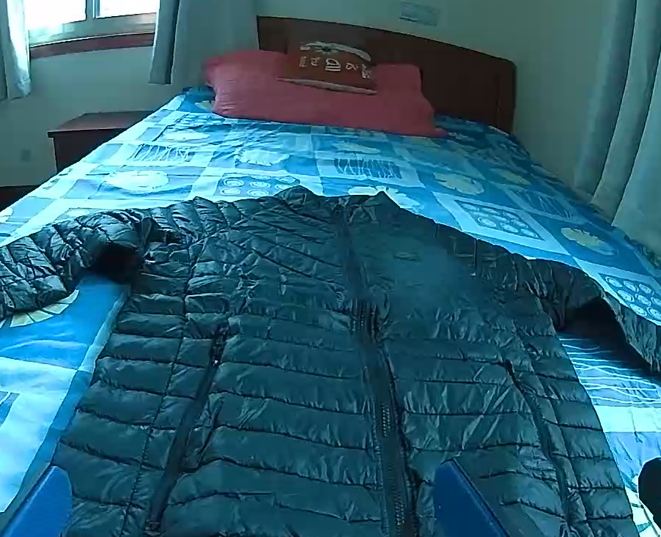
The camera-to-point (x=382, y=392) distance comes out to 360 millimeters.
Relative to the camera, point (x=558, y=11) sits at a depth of 1320 millimeters.
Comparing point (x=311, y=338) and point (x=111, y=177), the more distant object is point (x=111, y=177).
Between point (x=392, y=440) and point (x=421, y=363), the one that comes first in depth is point (x=392, y=440).
